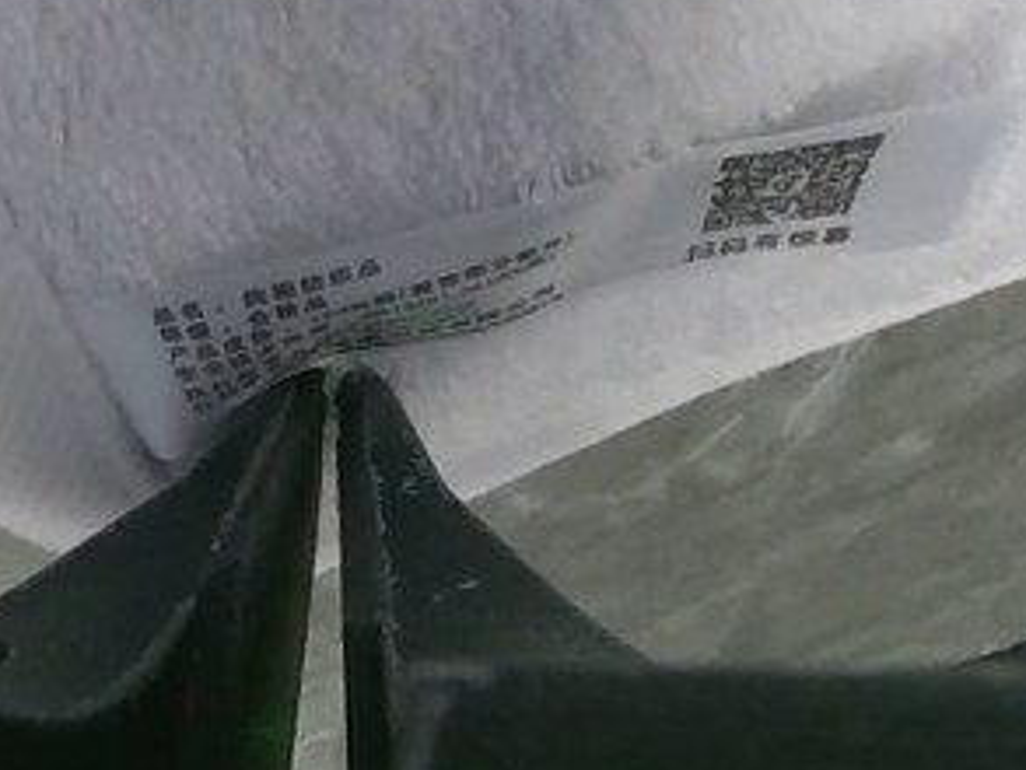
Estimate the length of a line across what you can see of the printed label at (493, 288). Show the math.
Actual size: about 9.4 cm
Endpoints: (109, 381), (984, 171)
Apparent size = sqrt((984 - 109)^2 + (381 - 171)^2) = 900 px
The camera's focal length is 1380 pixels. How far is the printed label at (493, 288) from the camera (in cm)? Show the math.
Depth = focal length * actual size / apparent size = 1380 * 9.4 / 900 = 14.4 cm
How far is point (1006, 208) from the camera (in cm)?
15.0
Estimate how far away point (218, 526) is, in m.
0.098
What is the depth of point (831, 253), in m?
0.150
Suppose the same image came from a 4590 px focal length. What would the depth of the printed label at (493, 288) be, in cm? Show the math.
Depth = focal length * actual size / apparent size = 4590 * 9.4 / 900 = 47.9 cm
